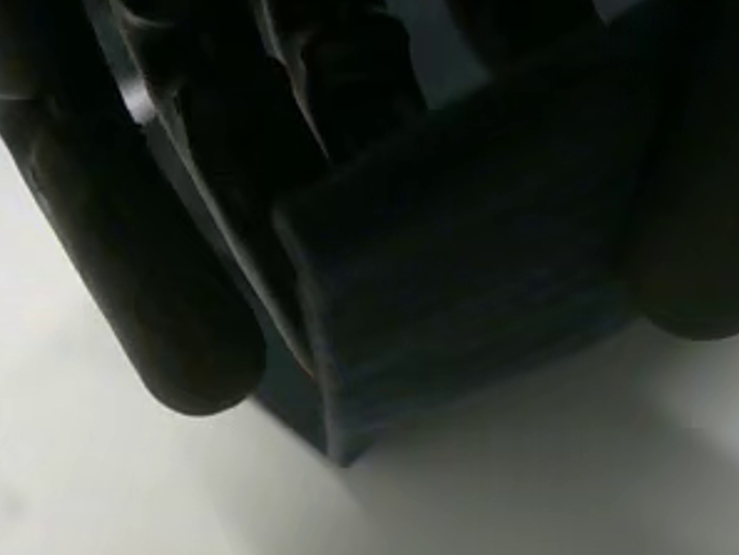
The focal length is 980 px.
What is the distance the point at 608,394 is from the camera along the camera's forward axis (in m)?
0.20

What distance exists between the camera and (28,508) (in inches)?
10.05

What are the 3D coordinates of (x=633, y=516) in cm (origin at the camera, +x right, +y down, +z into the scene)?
(5.1, 4.6, 18.1)

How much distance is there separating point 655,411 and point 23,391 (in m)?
0.19

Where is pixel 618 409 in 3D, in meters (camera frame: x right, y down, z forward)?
(0.052, 0.027, 0.197)

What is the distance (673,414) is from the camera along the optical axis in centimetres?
19.2

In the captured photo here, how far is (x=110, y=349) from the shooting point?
0.937 ft

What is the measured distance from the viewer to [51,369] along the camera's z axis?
0.964 ft

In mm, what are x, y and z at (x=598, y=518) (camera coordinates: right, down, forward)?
(45, 47, 183)

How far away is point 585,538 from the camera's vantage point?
0.18 meters

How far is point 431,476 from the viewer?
20.4 centimetres

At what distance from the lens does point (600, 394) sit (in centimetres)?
20.1

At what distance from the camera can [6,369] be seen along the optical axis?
0.31 m
